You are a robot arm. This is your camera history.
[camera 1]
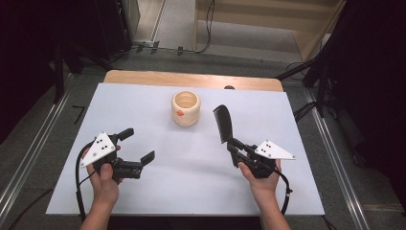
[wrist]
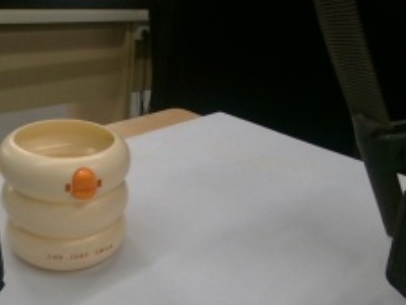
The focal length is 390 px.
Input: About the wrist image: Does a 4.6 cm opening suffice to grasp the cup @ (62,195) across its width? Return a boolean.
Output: false
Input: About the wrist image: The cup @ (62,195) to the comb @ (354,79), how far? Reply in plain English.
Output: 21 cm or so.
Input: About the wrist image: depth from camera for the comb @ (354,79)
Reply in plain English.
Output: Looks like 25 cm.
